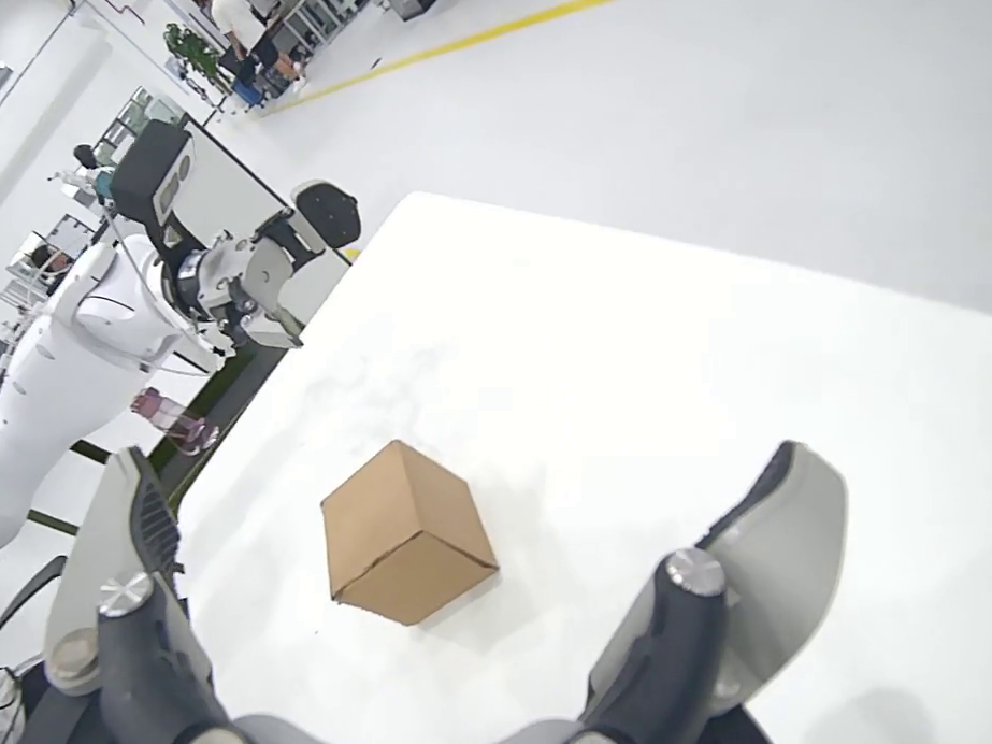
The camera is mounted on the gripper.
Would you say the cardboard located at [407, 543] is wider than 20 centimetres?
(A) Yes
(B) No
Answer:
B
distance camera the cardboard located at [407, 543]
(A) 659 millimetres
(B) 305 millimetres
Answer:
B
